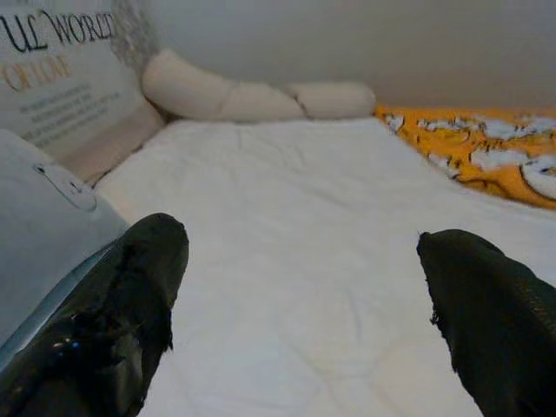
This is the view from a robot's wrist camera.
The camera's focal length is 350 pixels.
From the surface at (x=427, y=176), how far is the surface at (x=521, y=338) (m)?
0.755
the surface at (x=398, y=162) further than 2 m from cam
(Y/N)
N
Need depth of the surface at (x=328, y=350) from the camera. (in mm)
360
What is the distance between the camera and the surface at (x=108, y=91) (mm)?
865
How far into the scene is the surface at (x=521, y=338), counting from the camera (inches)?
2.5
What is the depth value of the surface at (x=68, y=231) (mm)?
414
